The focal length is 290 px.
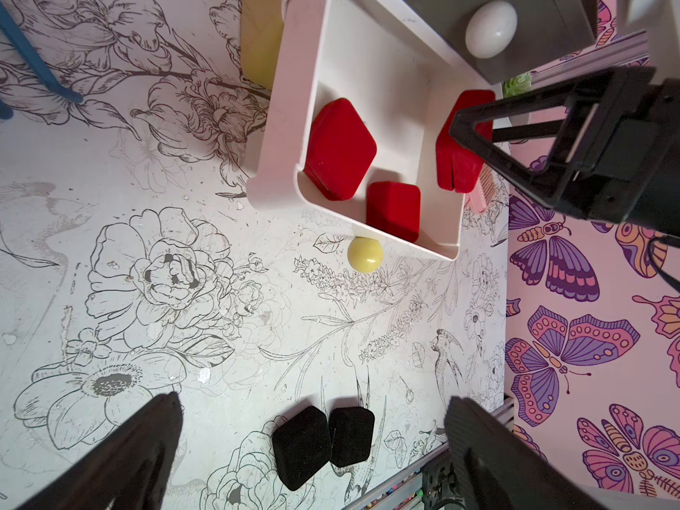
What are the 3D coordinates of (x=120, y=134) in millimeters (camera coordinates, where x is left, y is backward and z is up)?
(164, -198, 84)

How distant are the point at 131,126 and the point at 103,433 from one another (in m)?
0.213

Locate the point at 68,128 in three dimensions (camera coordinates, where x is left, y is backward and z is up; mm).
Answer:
(185, -178, 81)

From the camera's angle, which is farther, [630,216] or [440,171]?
[440,171]

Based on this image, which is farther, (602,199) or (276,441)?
(276,441)

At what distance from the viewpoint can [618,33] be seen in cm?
61.9

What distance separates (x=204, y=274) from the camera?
241 millimetres

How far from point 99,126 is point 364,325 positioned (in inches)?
12.86

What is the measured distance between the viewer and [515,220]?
0.771 metres

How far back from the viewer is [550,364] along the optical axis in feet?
2.316

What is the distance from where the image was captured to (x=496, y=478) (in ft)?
0.258

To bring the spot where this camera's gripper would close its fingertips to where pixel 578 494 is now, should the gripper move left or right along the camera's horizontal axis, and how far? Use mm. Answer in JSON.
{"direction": "right", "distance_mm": 56}

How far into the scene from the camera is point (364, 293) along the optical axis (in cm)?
37.9

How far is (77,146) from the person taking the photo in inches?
7.13

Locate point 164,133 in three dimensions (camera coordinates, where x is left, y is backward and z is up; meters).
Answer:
(0.142, -0.218, 0.092)

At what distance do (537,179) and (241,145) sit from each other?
9.05 inches

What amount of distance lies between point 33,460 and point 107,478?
0.653 feet

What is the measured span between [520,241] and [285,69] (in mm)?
763

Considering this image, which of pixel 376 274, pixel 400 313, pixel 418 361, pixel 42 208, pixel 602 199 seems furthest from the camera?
pixel 418 361

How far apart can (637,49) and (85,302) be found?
96.8 cm

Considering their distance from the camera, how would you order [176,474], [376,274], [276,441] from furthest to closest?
[376,274], [276,441], [176,474]

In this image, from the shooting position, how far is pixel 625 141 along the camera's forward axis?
0.137 meters

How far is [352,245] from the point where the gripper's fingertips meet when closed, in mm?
148

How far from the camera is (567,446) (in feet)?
2.224

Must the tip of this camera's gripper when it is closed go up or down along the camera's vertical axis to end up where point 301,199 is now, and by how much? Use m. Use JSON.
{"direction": "up", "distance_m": 0.077}

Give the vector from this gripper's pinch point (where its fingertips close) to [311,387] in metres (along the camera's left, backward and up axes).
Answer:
(0.025, -0.227, -0.091)

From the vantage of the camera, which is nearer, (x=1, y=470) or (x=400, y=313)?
(x=1, y=470)
